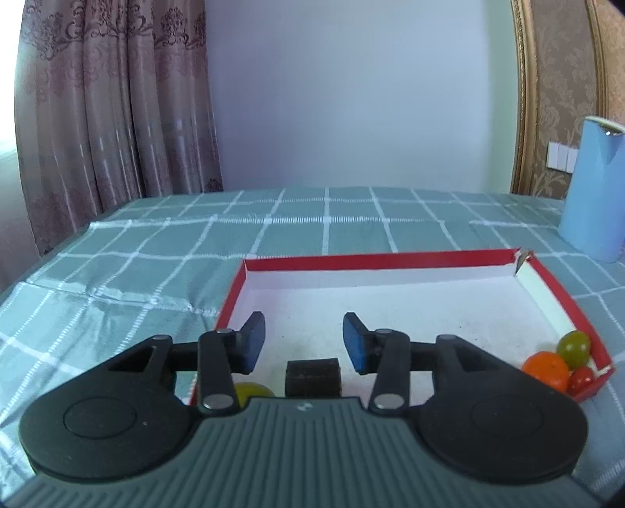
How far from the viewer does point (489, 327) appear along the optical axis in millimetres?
220

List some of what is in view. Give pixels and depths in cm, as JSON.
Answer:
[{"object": "tray", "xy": [375, 261], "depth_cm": 28.3}]

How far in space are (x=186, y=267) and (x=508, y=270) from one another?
1.265 ft

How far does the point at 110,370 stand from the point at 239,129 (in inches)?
48.48

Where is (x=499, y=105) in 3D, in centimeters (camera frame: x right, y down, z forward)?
(68.7, -50.4, 76.7)

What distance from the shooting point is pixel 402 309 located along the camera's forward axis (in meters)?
0.252

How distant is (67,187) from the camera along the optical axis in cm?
64.4

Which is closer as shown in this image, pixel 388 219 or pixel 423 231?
pixel 423 231

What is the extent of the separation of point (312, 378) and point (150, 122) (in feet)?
3.235

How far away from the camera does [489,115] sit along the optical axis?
804 mm

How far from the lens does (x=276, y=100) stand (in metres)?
1.048

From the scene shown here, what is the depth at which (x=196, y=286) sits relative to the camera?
302mm

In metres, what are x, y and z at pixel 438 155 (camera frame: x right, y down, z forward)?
(0.488, -0.338, 0.947)

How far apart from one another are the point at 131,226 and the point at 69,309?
0.782 feet

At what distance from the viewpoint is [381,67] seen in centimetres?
86.8

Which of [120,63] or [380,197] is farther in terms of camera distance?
[120,63]

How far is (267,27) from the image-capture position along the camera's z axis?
0.904 m

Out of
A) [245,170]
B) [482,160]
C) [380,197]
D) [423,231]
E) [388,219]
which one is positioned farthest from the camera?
[245,170]
